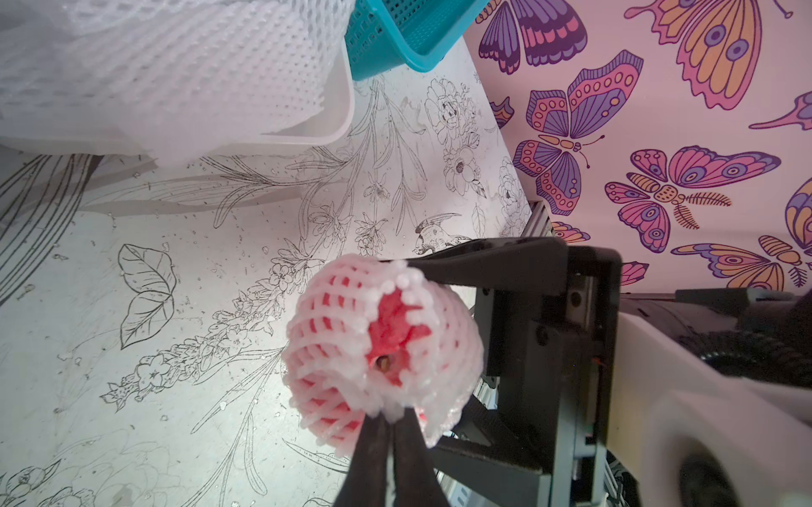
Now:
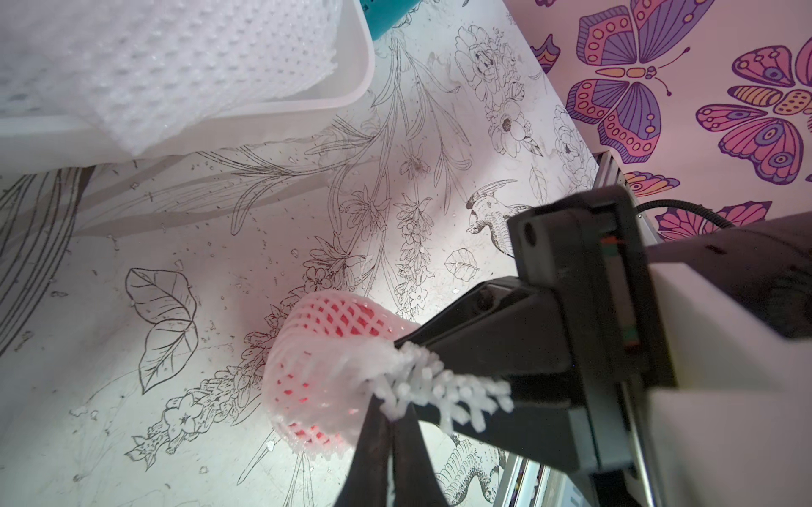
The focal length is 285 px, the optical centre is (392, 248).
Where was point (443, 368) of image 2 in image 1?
moved
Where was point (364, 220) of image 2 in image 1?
[327, 231]
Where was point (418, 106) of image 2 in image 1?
[387, 141]
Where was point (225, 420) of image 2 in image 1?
[187, 380]
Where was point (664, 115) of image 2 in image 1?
[583, 182]
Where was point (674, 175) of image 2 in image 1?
[586, 230]
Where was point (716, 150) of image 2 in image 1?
[616, 217]
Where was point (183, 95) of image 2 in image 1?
[208, 132]
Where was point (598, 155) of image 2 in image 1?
[533, 203]
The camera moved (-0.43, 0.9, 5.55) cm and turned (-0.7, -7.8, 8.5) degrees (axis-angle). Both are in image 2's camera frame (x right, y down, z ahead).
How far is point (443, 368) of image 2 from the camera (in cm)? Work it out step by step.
Match in image 1: it moved, so can't triangulate
Estimated depth ≈ 9.2 cm
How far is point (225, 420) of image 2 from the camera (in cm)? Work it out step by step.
Match in image 1: (187, 380)
Lens distortion: small, but non-square pixels can throw off triangulation
Estimated depth ≈ 17.6 cm
